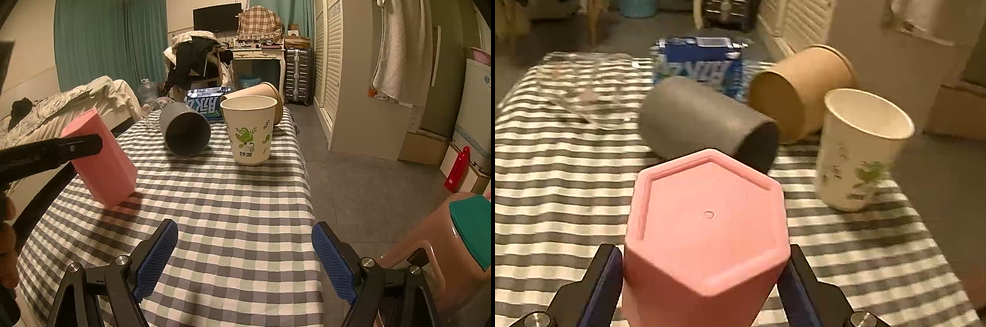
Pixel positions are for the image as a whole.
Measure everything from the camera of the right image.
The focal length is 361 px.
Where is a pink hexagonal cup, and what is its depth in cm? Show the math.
Location: (706, 258)
Opposite edges: (623, 254), (785, 266)
Apparent size = √((785 - 623)² + (266 - 254)²) = 162 px
Physical size ≈ 4.9 cm
Distance from the camera = focal length × physical size / apparent size = 361 × 4.9 / 162 = 10.9 cm
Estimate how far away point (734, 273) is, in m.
0.099
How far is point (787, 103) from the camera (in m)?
0.317
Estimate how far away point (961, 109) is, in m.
1.387
